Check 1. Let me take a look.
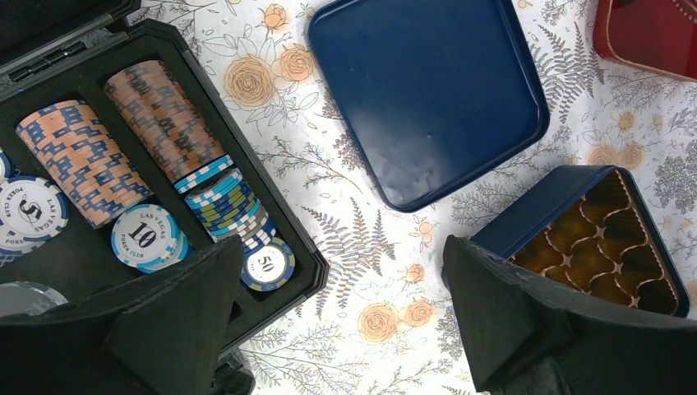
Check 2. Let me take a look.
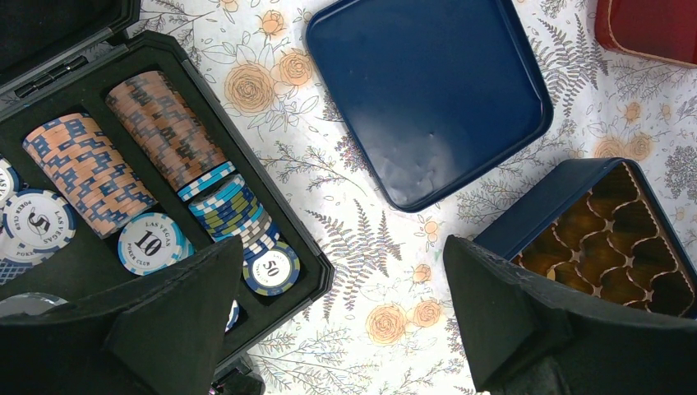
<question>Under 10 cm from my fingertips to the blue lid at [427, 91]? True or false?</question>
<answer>False.</answer>
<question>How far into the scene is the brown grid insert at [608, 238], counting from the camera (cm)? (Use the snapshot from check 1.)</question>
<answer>34.5 cm.</answer>
